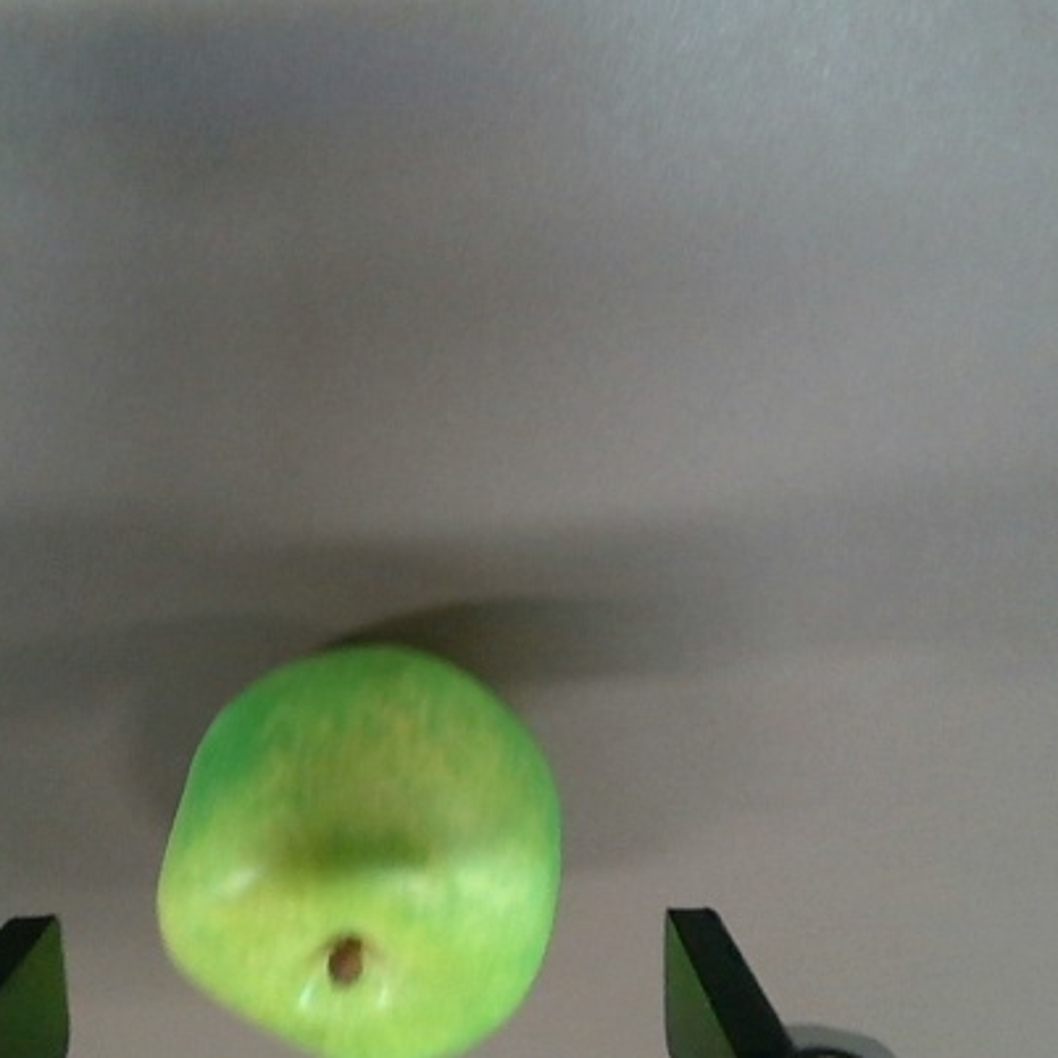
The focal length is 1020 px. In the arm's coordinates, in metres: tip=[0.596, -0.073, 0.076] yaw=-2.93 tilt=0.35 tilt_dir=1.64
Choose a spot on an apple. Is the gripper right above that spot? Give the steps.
Apple: at (361, 859)
Spot straight below the gripper: (374, 859)
Gap right in the image: about -0.002 m
Gap up in the image: about -0.001 m
Image right, in the arm's axes = (cos(yaw), sin(yaw)) = (cos(-2.93), sin(-2.93)) = (-0.978, -0.210)
Image up, in the arm's axes = (-sin(yaw), cos(yaw)) = (0.210, -0.978)
Move = gap right * image right + gap up * image up = -0.002 * (-0.978, -0.210) + (-0.001) * (0.210, -0.978) = (0.002, 0.001) m
Target = tip + move = (0.596, -0.073) + (0.002, 0.001) = (0.598, -0.072) m
Distance to move = sqrt(0.002^2 + 0.001^2) = 0.002 m
Lined up (within 0.02 m)? 0.002 < 0.02, so yes
